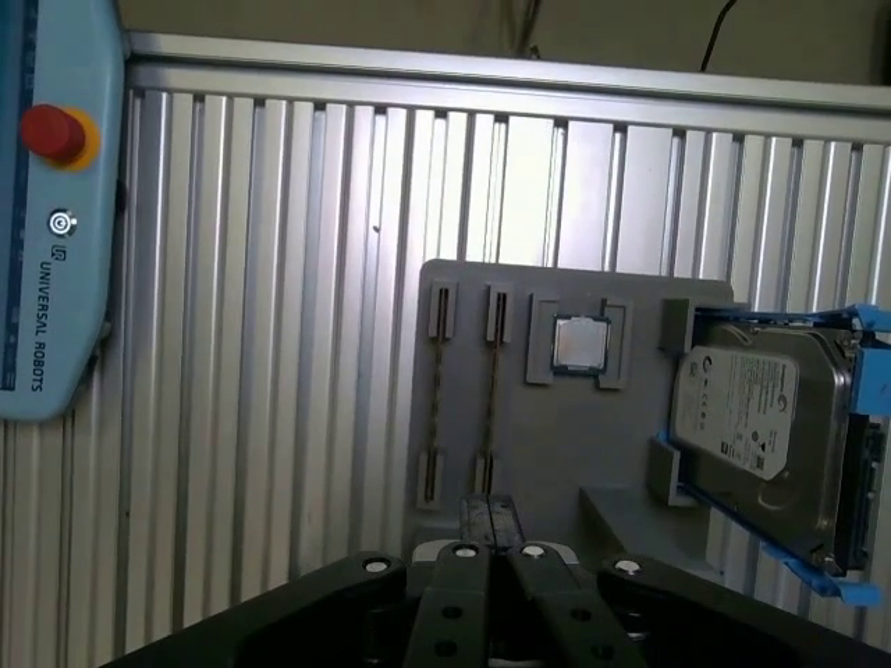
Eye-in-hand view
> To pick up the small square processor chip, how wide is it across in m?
0.03
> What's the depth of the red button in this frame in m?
0.30
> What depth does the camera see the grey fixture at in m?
0.37
